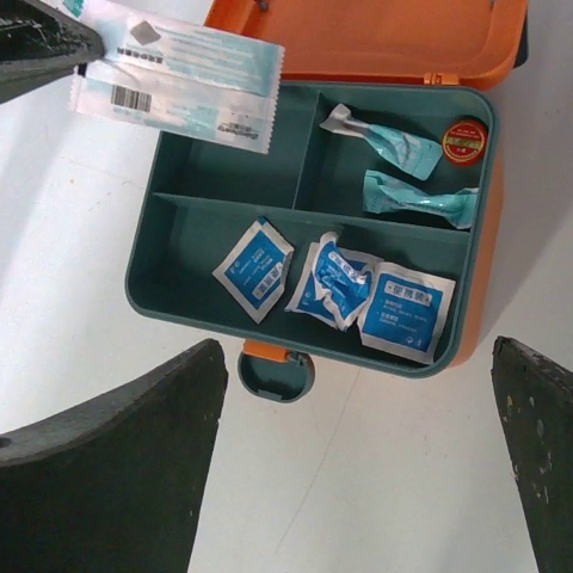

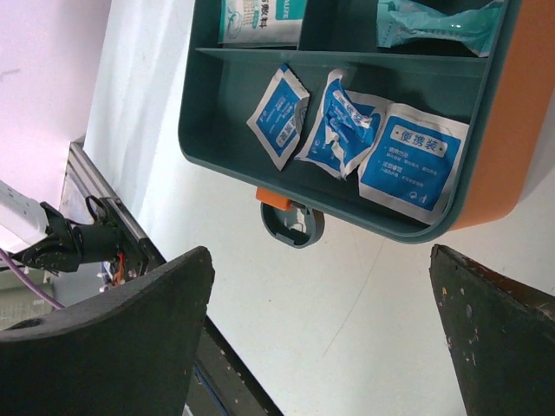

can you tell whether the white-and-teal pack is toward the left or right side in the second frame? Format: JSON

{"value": "right"}

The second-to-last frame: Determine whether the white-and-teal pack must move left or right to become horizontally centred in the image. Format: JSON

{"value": "left"}

